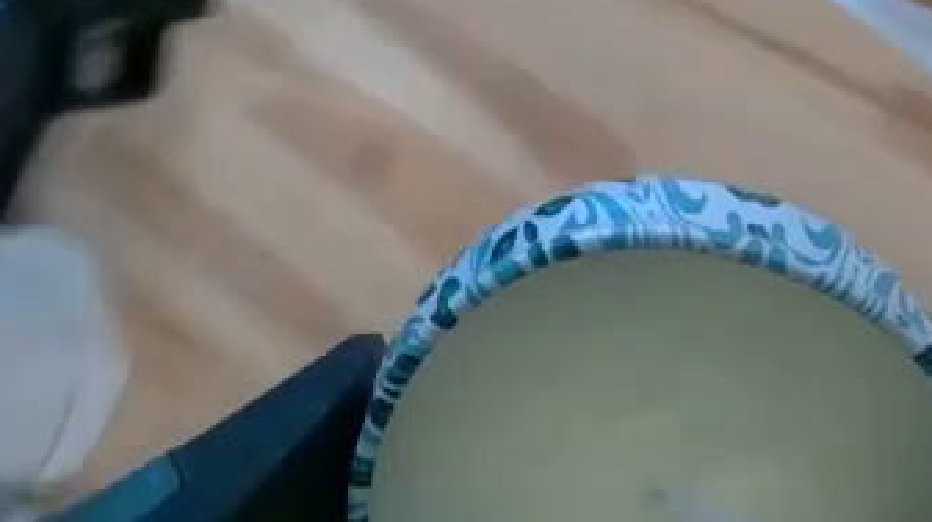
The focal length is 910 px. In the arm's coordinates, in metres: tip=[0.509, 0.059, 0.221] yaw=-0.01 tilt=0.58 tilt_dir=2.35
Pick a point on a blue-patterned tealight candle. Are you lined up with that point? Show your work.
Blue-patterned tealight candle: pixel (676, 509)
Where the gripper would land: (672, 386)
Gap right in the image ~ 0.008 m
Gap up in the image ~ -0.009 m
Image right, in the arm's axes = (cos(yaw), sin(yaw)) = (cos(-0.01), sin(-0.01)) = (1.000, -0.010)
Image up, in the arm's axes = (-sin(yaw), cos(yaw)) = (0.010, 1.000)
Move = gap right * image right + gap up * image up = 0.008 * (1.000, -0.010) + (-0.009) * (0.010, 1.000) = (0.008, -0.009) m
Target = tip + move = (0.509, 0.059) + (0.008, -0.009) = (0.517, 0.050) m
Length of the move = sqrt(0.008**2 + (-0.009)**2) = 0.012 m
Lined up (within 0.02 m)? 0.012 < 0.02, so yes
